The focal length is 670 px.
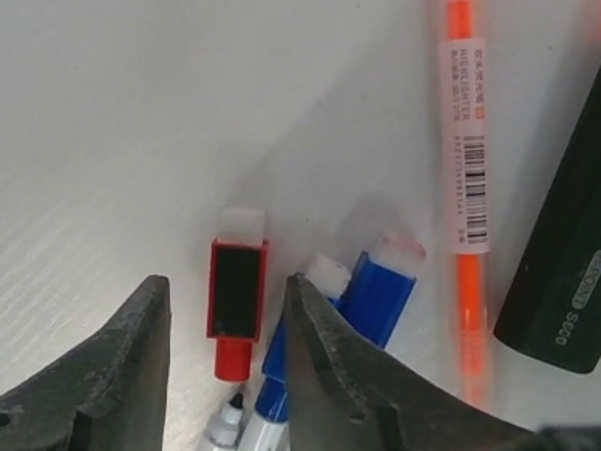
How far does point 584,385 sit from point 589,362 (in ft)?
0.042

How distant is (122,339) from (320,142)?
78 millimetres

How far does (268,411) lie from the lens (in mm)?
164

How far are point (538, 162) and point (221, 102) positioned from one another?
76mm

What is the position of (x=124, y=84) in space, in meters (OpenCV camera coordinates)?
(-0.043, -0.035, 0.160)

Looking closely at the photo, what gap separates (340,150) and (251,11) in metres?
0.039

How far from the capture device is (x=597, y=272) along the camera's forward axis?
0.153m

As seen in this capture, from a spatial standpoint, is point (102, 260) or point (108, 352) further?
point (102, 260)

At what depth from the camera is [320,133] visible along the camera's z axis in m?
0.161

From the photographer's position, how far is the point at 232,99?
6.30 inches

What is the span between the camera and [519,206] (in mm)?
163

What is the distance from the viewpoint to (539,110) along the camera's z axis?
160 mm

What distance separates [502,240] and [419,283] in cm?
2.2

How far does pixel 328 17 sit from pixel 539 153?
59 mm

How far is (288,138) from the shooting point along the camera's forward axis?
0.529 ft

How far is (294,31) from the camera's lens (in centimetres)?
15.8

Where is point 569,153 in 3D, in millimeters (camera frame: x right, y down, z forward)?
(59, -16, 154)

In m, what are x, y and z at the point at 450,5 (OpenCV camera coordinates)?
(0.034, -0.051, 0.156)

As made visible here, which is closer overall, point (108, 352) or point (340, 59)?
point (108, 352)

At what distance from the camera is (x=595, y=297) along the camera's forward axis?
0.154 m
